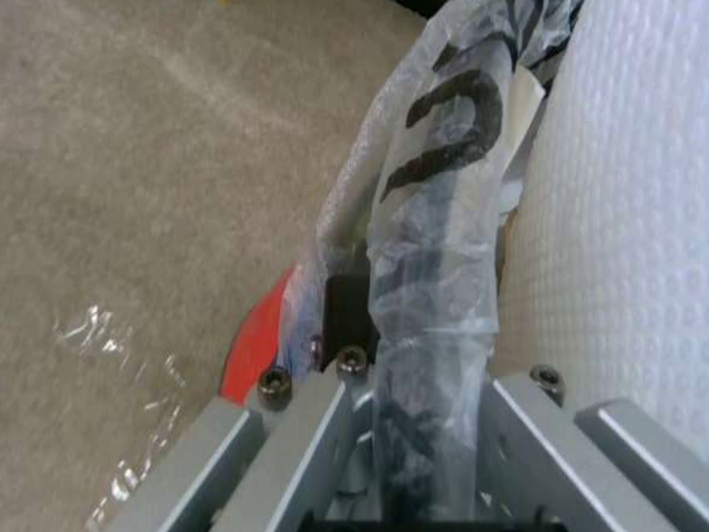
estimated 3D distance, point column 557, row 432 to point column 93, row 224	0.50 metres
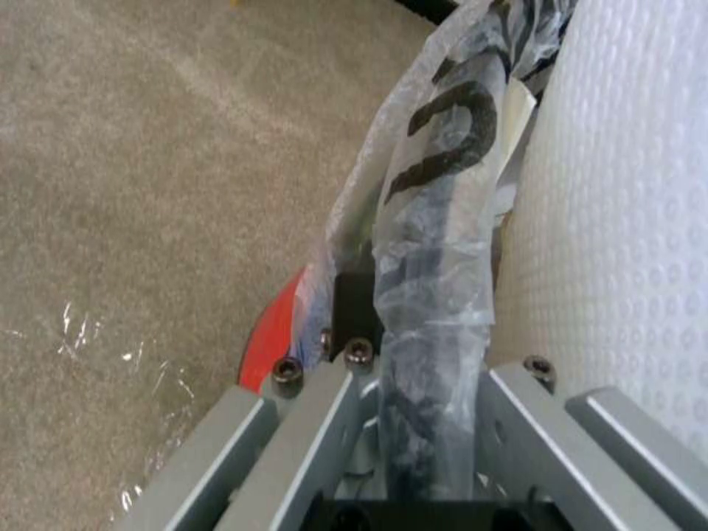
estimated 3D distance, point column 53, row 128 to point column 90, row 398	0.27 metres
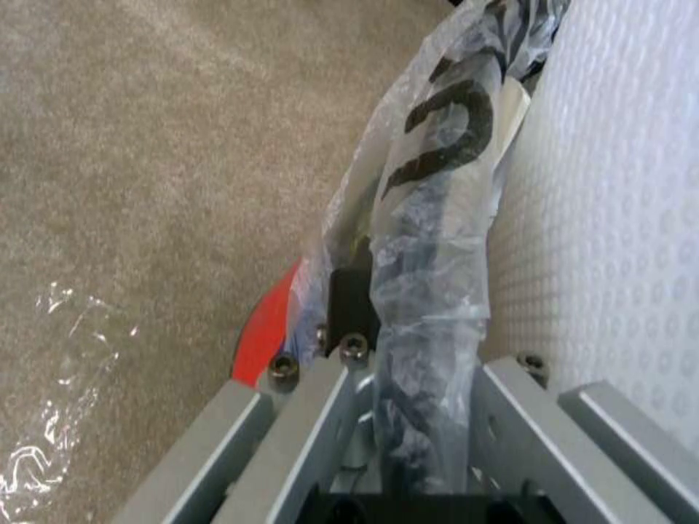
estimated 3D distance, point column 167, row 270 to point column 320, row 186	0.20 metres
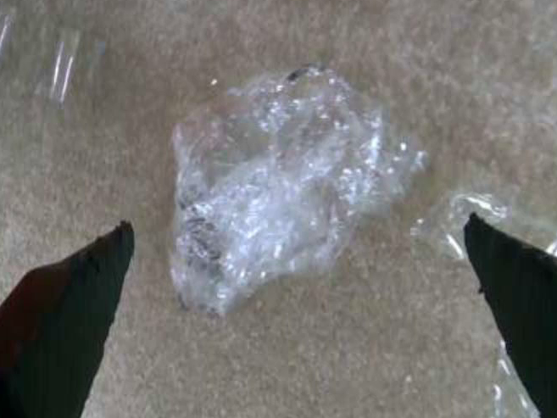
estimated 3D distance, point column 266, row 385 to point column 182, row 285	0.07 metres
